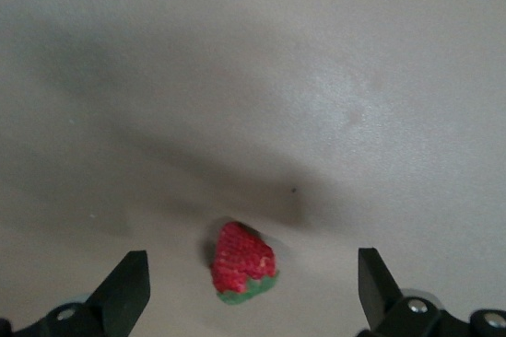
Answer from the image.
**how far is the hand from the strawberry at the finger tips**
0.6cm

